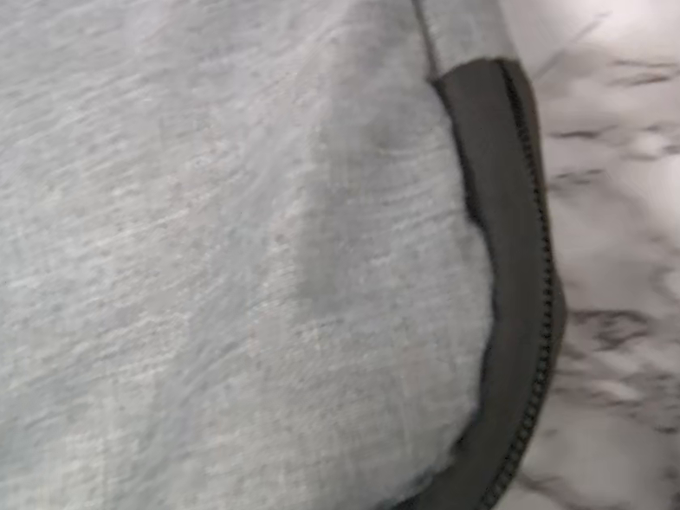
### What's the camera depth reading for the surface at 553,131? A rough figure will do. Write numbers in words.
thirteen centimetres

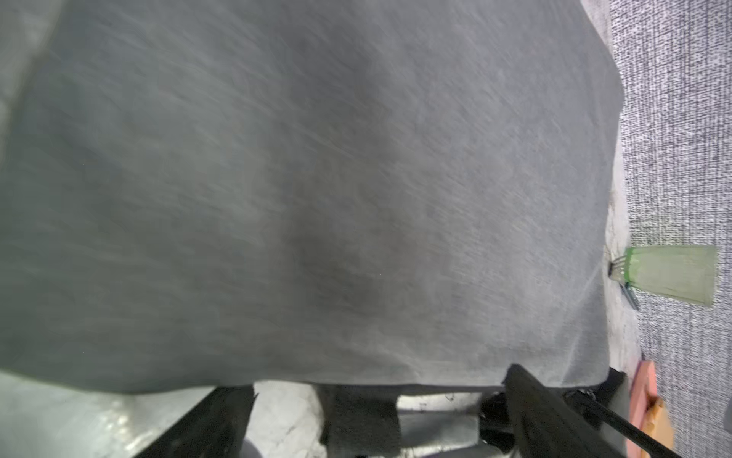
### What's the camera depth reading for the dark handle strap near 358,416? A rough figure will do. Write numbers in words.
thirteen centimetres

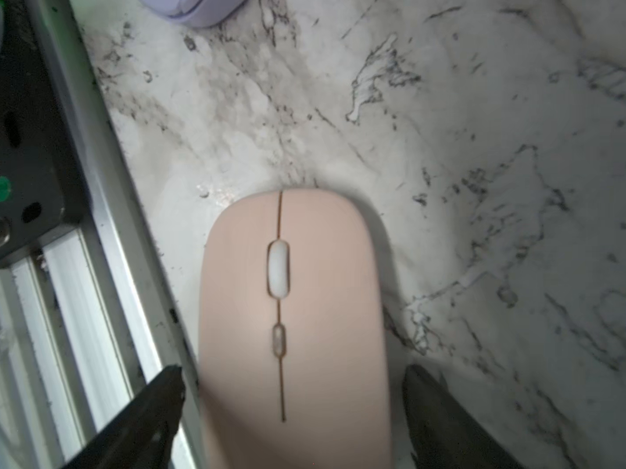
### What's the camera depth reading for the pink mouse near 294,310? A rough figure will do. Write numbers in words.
nine centimetres

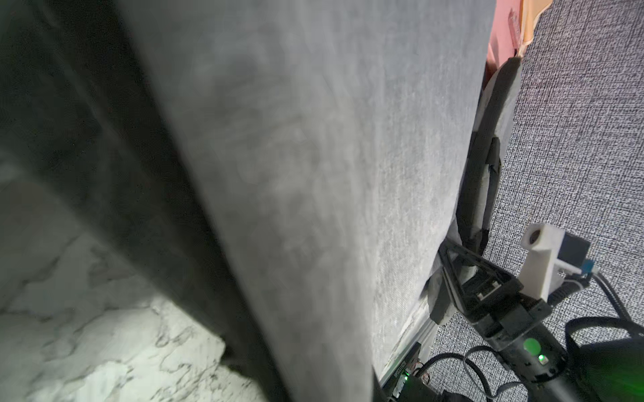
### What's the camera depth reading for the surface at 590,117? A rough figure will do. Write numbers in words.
forty-five centimetres

